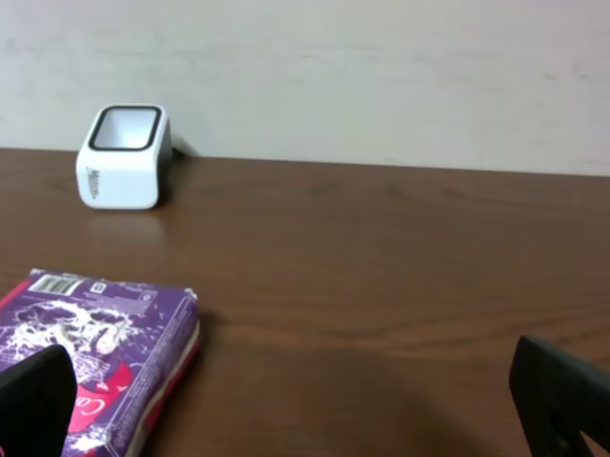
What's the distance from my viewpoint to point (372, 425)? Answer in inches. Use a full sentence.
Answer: The distance between the lens and point (372, 425) is 10.5 inches.
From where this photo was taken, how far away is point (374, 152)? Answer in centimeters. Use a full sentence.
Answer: The distance between the lens and point (374, 152) is 60.0 centimeters.
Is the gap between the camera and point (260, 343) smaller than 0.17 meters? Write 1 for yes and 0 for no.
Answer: 0
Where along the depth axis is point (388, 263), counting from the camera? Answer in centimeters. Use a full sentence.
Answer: The camera is separated from point (388, 263) by 41.0 centimeters.
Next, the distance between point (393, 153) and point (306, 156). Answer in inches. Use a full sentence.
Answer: The segment joining point (393, 153) and point (306, 156) has a length of 4.7 inches.
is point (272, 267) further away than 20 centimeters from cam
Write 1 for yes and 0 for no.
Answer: 1
